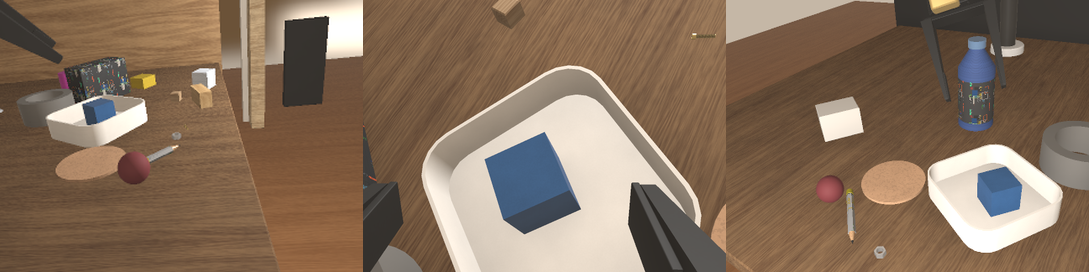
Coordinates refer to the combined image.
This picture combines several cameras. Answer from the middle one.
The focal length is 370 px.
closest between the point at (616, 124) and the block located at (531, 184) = The block located at (531, 184)
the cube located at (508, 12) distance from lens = 0.324 m
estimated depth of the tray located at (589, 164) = 0.259 m
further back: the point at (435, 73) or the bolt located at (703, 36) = The point at (435, 73)
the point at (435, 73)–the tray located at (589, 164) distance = 0.172 m
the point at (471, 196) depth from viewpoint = 0.271 m
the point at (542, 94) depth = 0.275 m
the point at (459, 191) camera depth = 0.275 m
